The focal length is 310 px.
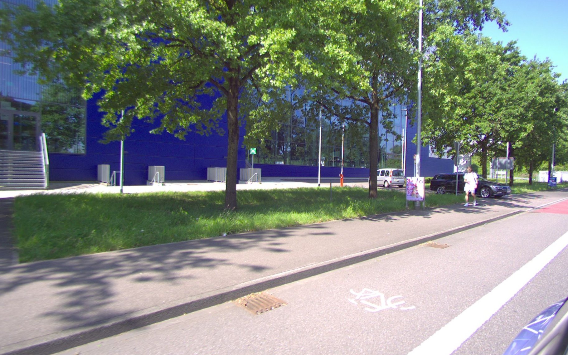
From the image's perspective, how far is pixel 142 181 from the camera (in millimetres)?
22424

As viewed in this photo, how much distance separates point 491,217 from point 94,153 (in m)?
22.1

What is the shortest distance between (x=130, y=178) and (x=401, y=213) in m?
18.7

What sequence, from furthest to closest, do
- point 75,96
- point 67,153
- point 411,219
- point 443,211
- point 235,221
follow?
point 75,96 > point 67,153 > point 443,211 > point 411,219 > point 235,221

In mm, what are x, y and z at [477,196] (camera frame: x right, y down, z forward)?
(10733, 1040, 17187)

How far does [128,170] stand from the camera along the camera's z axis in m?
21.8

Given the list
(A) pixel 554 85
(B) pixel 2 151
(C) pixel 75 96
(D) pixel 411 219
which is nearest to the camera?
(D) pixel 411 219

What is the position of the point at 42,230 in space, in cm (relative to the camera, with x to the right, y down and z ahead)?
(-457, 95, 588)

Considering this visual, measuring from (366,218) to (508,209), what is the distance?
25.4 feet

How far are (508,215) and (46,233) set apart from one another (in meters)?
14.2

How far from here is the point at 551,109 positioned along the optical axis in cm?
2958

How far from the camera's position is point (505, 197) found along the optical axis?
1876 centimetres

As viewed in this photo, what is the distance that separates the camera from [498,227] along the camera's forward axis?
9.16 meters

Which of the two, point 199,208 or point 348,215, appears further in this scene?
point 199,208

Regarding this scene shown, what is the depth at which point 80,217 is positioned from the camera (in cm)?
749

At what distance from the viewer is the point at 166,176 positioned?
77.2 feet

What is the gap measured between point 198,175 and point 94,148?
7.56m

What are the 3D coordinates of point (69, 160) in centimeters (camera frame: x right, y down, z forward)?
(-1351, -101, 1956)

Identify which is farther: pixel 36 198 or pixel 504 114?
pixel 504 114

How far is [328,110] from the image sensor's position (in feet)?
52.7

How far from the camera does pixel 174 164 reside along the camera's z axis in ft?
78.6

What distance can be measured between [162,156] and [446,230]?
20.5m

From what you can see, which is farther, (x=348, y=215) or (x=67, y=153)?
(x=67, y=153)
